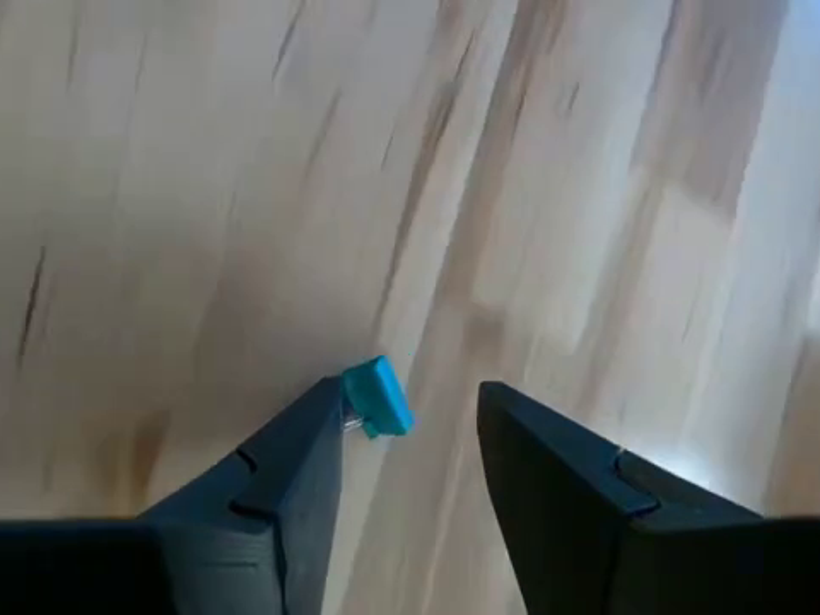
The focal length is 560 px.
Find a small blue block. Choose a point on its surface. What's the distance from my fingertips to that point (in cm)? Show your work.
Where the fingertips would meet: pixel (418, 402), depth ≈ 10.9 cm
Small blue block: pixel (376, 398), depth ≈ 10.8 cm
Forward = object depth - fingertip depth = 10.8 - 10.9 = -0.1 cm
Right of the fingertips ≈ -0.8 cm
Down from the fingertips ≈ -0.1 cm
Straight-line distance = √(forward² + right² + down²) = √((-0.1)² + (-0.8)² + (-0.1)²) = 0.8 cm
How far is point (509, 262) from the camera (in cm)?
12.5
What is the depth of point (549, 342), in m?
0.131
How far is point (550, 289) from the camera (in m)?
0.131
